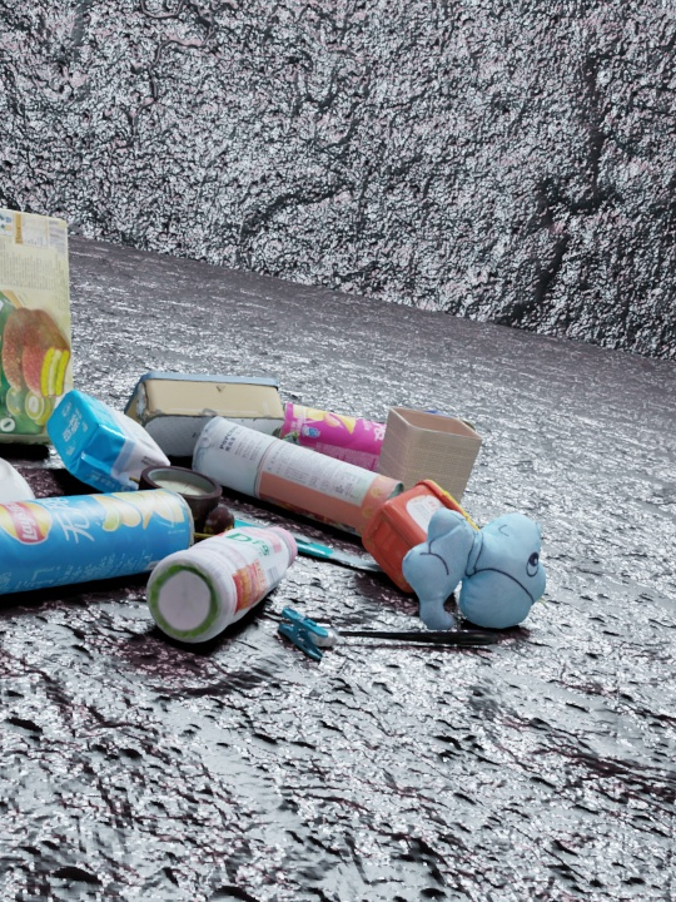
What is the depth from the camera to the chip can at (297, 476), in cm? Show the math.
Edges: (196, 441), (378, 506)
Physical size across the line of sight ≈ 20.2 cm
Size in the image = √((378 − 196)² + (506 − 441)²) = 193 px
Focal length ≈ 1150 px
Distance = focal length × physical size / size in the image = 1150 × 20.2 / 193 = 120.4 cm
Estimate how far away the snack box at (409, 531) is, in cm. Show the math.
Edges: (438, 485), (381, 569)
Physical size across the line of sight ≈ 9.5 cm
Size in the image = √((438 − 381)² + (569 − 485)²) = 102 px
Distance = focal length × physical size / size in the image = 1150 × 9.5 / 102 = 107.1 cm
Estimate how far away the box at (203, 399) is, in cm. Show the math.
Edges: (124, 412), (283, 421)
Physical size across the line of sight ≈ 17.8 cm
Size in the image = √((283 − 124)² + (421 − 412)²) = 159 px
Distance = focal length × physical size / size in the image = 1150 × 17.8 / 159 = 128.7 cm
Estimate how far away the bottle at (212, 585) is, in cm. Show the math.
Edges: (150, 613), (296, 548)
Physical size across the line of sight ≈ 12.8 cm
Size in the image = √((296 − 150)² + (613 − 548)²) = 160 px
Distance = focal length × physical size / size in the image = 1150 × 12.8 / 160 = 92.0 cm
